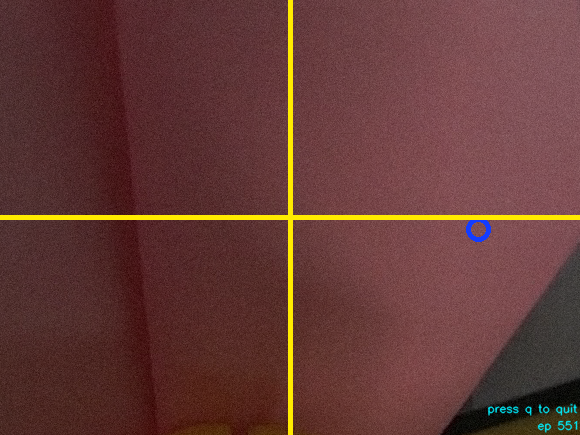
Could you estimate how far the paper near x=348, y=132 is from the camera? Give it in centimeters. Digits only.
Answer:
8.9
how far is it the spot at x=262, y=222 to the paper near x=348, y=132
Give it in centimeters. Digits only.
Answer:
1.6
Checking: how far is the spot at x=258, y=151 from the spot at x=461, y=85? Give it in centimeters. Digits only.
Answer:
3.6
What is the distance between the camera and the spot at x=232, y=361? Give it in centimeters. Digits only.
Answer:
8.9
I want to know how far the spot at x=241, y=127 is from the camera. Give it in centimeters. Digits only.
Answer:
8.1
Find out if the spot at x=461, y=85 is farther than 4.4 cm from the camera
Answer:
Yes.
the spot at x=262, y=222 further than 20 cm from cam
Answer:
No.
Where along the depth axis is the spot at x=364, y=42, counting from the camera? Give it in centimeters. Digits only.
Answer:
8.7
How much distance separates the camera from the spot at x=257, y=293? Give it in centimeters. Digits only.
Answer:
8.8
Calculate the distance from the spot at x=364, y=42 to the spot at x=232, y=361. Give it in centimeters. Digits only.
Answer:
4.4
